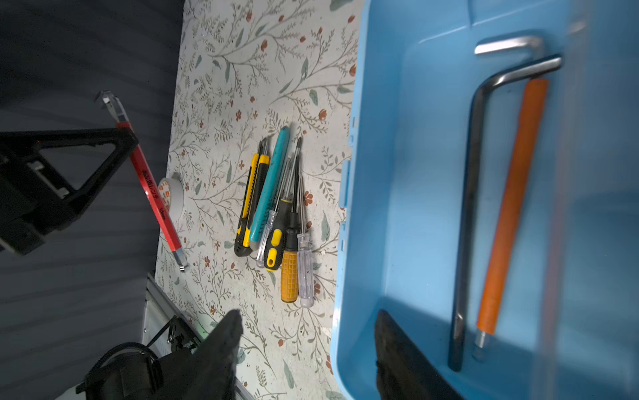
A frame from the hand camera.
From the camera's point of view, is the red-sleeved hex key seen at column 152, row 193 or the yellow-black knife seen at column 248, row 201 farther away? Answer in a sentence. Between the red-sleeved hex key seen at column 152, row 193 and the yellow-black knife seen at column 248, row 201, the one that lies farther from the camera is the yellow-black knife.
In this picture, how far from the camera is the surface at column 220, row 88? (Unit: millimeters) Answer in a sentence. From the viewpoint of this photo, the surface at column 220, row 88 is 411mm away.
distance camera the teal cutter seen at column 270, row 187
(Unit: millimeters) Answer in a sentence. Measured from the camera, the teal cutter seen at column 270, row 187 is 282mm away.
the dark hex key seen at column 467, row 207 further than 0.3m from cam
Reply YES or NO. NO
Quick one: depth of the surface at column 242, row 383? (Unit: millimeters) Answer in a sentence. The estimated depth of the surface at column 242, row 383 from the camera is 329mm.
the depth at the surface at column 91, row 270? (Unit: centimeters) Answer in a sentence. The range from the camera to the surface at column 91, row 270 is 51.8cm.
